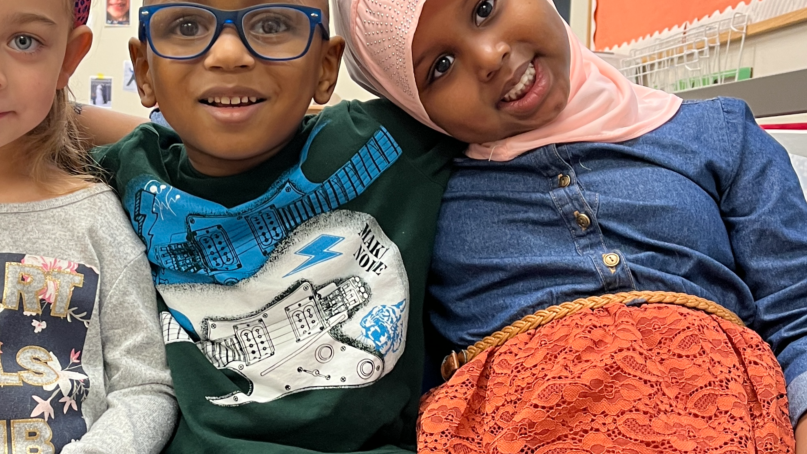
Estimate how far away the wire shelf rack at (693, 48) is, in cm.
197.9
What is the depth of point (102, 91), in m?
3.861
